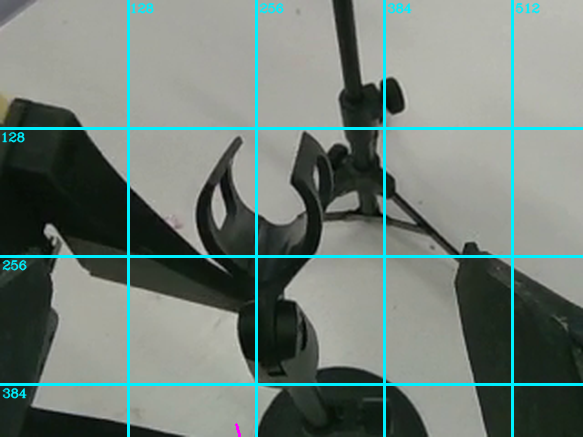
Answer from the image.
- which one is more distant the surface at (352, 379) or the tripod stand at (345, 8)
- The surface at (352, 379).
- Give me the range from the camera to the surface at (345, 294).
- 52.9 cm.
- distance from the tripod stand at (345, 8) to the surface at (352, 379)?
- 26.4 cm.
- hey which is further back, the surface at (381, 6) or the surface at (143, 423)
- The surface at (381, 6).
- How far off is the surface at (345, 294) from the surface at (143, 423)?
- 17.0 cm.
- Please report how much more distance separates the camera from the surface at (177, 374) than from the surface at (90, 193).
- 31.4 cm.
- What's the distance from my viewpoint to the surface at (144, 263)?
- 23.9 cm.
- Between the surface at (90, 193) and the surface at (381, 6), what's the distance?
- 49.8 cm.
